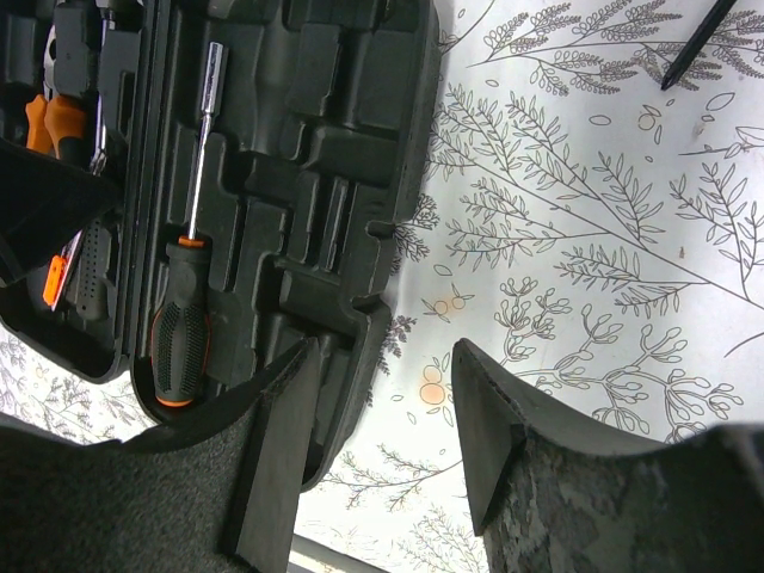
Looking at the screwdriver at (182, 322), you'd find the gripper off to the right in this shot.
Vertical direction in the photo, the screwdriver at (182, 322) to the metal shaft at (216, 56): up.
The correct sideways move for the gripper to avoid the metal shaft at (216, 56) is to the right.
